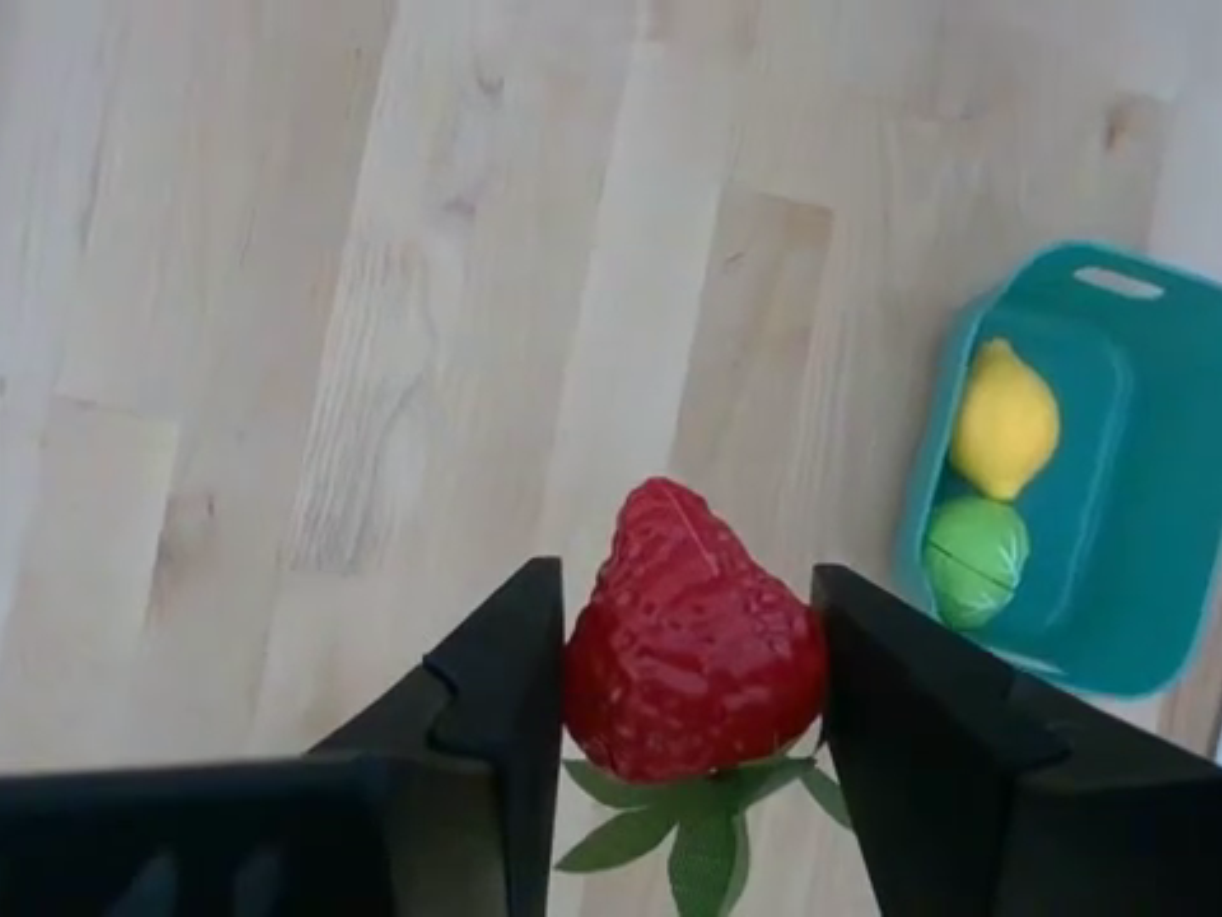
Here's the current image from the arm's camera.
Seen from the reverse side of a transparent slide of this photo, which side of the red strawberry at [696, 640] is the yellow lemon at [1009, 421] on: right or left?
left
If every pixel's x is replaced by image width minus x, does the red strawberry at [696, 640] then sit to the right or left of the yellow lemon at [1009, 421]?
right
